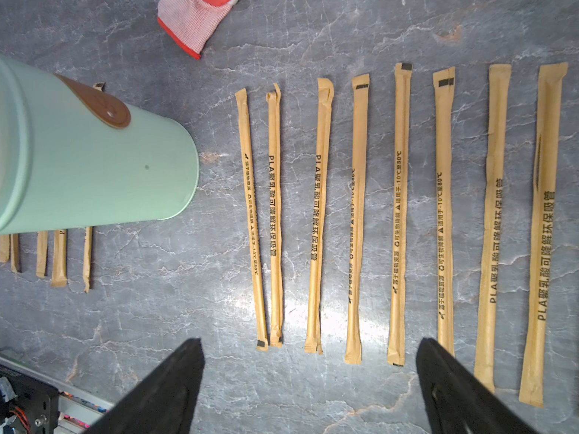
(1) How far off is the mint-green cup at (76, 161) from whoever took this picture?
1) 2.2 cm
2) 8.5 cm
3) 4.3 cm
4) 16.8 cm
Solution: 4)
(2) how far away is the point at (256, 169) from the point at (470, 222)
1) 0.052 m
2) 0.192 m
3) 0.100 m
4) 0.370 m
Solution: 2)
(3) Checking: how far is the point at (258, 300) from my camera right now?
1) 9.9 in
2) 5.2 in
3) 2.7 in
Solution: 1)
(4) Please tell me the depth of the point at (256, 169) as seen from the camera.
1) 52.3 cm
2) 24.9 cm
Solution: 2)
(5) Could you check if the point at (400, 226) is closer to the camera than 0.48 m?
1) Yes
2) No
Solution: 1)
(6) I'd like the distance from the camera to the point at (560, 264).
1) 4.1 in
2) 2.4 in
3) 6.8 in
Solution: 3)
